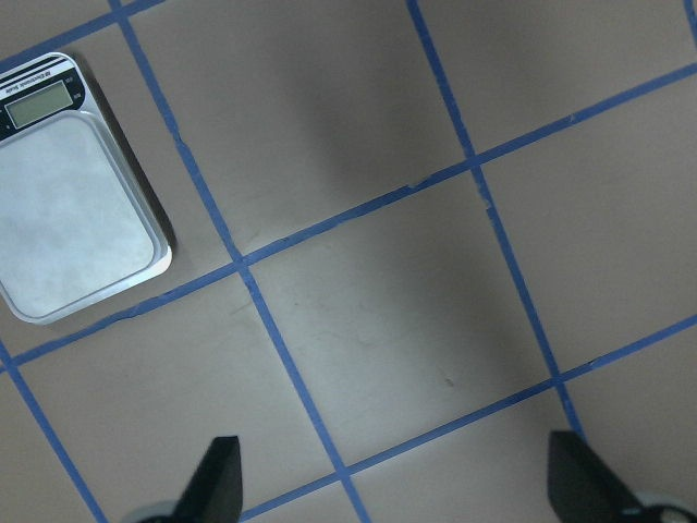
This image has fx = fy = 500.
> Next target the scale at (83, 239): what gripper-frame move gets the fingertips there?
24.4cm left / 4.9cm up / 28.0cm forward
